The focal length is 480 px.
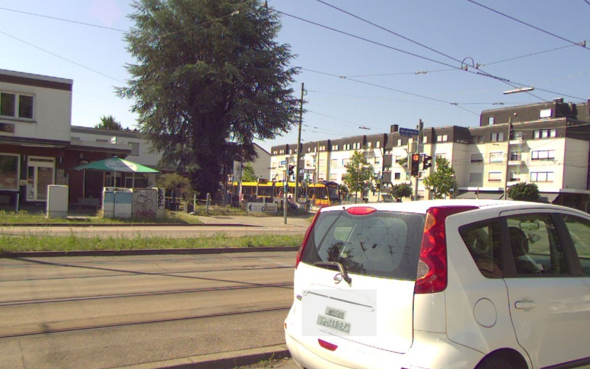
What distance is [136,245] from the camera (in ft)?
34.6

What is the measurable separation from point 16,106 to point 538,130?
6407 centimetres

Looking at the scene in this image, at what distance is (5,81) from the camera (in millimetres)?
23598

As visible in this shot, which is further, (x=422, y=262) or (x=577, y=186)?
(x=577, y=186)

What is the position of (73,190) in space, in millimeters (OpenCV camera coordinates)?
(-13837, 363, 28533)

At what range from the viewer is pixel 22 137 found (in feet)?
78.4

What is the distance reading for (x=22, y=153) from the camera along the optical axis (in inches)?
1012

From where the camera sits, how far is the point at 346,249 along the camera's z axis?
4102 mm

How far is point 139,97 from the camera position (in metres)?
35.2

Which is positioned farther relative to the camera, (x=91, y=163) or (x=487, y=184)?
(x=487, y=184)

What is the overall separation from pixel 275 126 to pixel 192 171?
24.8 feet

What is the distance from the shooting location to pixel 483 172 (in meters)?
72.6

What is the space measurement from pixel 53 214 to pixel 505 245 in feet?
65.5

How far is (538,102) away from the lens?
232ft

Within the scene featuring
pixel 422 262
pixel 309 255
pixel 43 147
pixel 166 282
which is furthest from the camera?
pixel 43 147

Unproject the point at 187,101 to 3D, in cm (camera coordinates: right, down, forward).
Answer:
(-851, -631, 3718)

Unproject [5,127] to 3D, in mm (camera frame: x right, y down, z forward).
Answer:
(-14943, -2851, 23402)

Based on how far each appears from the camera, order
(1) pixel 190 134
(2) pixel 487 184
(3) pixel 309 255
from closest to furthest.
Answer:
1. (3) pixel 309 255
2. (1) pixel 190 134
3. (2) pixel 487 184

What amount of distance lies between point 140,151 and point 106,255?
41.8m

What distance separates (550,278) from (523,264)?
366 millimetres

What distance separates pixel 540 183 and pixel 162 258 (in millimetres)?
66751

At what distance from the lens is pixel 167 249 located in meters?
10.9

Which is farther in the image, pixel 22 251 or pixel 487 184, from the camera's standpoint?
pixel 487 184
